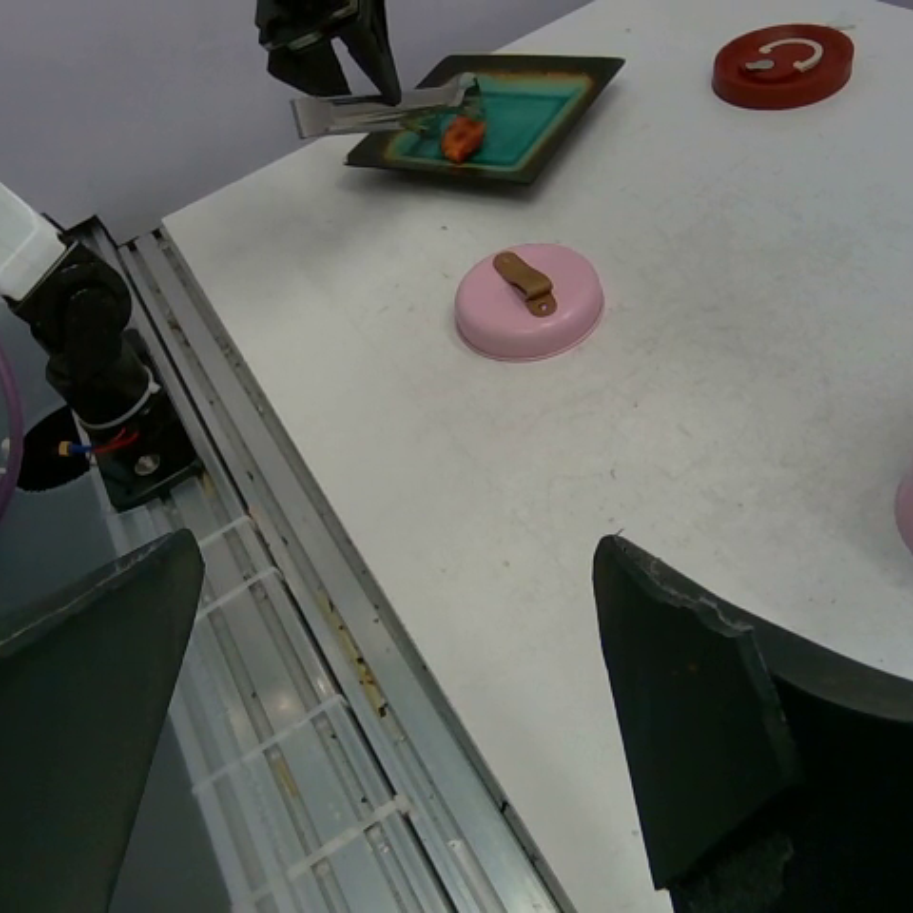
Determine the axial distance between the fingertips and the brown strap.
36.0 cm

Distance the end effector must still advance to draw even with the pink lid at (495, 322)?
33.1 cm

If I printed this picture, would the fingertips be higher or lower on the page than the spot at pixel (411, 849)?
higher

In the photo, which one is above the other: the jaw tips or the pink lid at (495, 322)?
the pink lid at (495, 322)

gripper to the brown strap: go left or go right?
right

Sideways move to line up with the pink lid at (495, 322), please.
5.3 cm right

